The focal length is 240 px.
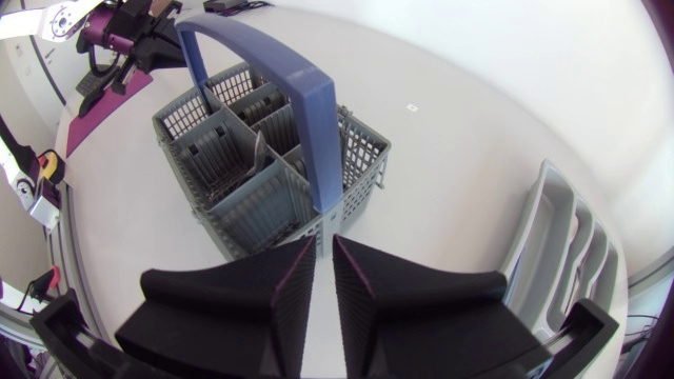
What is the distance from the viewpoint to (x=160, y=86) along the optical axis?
18.28 inches

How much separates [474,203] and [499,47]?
41.3 centimetres

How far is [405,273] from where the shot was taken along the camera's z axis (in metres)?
0.055

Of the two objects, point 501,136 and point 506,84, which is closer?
point 501,136

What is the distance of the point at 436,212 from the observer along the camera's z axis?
284mm

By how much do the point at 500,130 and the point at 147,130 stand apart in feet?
2.308

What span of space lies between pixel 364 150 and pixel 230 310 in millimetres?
189

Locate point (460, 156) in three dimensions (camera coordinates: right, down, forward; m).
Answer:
(0.211, -0.034, 0.337)

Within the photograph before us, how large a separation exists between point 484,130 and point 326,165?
0.396m

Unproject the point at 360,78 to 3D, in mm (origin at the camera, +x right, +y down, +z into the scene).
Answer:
(66, -198, 446)

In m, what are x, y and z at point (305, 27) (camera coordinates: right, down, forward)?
(-0.063, -0.444, 0.609)

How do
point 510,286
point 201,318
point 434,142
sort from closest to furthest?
point 201,318
point 510,286
point 434,142

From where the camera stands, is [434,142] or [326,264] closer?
[326,264]

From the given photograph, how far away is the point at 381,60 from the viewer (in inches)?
19.36

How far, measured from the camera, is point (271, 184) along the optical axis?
0.197m

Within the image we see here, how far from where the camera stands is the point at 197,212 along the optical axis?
153 mm

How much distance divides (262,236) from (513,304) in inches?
12.60

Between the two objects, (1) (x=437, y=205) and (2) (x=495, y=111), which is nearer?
(1) (x=437, y=205)

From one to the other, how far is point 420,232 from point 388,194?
64 millimetres

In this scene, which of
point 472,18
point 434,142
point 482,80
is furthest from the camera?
point 482,80

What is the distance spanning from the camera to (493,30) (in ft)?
1.236

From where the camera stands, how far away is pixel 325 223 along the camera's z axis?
0.173 meters

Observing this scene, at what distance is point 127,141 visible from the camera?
362mm
